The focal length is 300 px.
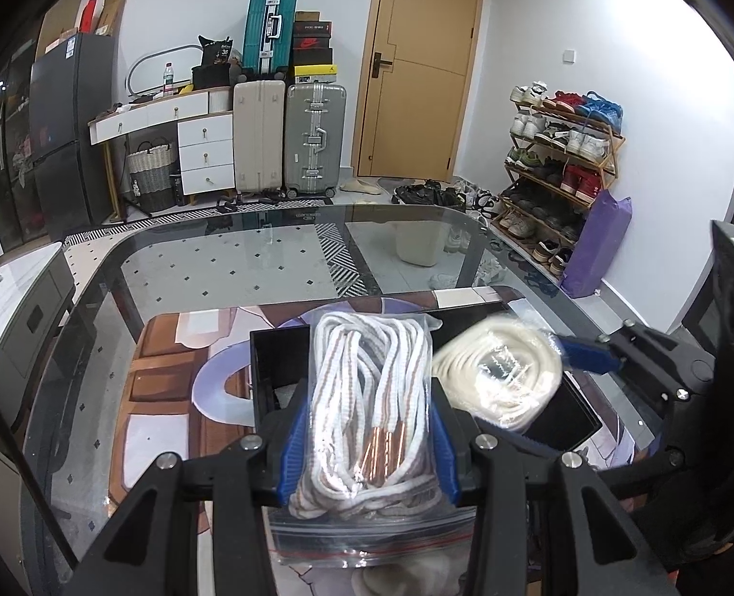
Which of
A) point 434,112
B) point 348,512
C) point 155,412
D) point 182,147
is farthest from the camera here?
point 434,112

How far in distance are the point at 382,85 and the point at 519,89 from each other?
40.44 inches

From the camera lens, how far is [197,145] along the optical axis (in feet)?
4.425

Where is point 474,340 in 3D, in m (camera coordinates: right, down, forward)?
(0.059, 0.023, 0.152)

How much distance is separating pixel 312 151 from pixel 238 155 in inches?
17.35

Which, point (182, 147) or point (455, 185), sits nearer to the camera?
point (182, 147)

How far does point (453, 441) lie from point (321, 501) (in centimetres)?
4.6

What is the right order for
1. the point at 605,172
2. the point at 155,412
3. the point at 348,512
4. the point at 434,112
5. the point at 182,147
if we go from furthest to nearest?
the point at 434,112
the point at 182,147
the point at 605,172
the point at 155,412
the point at 348,512

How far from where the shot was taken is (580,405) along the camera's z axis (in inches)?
5.21

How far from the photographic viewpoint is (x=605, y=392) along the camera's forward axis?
0.228 meters

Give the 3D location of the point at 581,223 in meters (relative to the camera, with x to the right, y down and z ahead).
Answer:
(1.117, -0.404, 1.210)

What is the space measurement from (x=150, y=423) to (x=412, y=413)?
19.3cm

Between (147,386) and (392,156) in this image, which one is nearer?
(147,386)

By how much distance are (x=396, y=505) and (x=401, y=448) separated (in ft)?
0.071

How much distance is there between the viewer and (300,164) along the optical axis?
160.7cm

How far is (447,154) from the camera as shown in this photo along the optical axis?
232.1 cm

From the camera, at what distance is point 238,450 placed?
0.070 metres

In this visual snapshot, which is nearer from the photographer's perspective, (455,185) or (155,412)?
(155,412)

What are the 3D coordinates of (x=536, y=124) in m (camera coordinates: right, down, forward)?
(0.922, -0.965, 1.219)

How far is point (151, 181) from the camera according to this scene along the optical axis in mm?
1397

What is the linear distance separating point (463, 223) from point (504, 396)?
493mm

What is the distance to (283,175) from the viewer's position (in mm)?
1657

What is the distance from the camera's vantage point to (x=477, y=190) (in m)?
1.951
